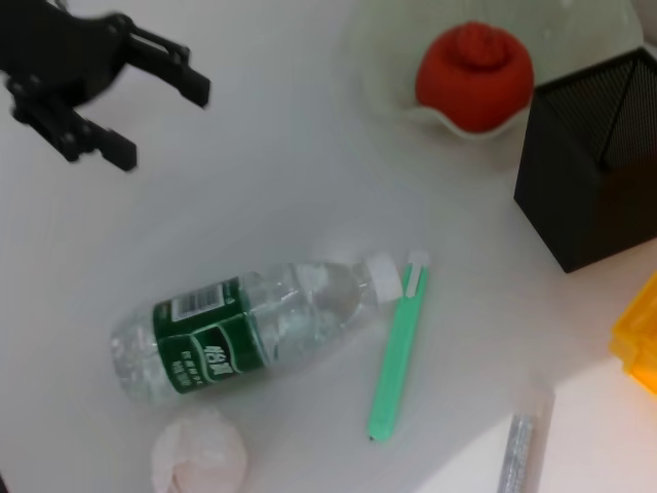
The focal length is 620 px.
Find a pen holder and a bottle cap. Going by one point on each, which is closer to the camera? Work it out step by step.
Pen holder: at (587, 175), depth: about 33.3 cm
Bottle cap: at (382, 267), depth: about 42.3 cm
Compare the depths: 33.3 < 42.3
Closer: pen holder
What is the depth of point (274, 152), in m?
0.51
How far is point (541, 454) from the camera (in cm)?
35.3
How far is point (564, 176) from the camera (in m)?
0.36
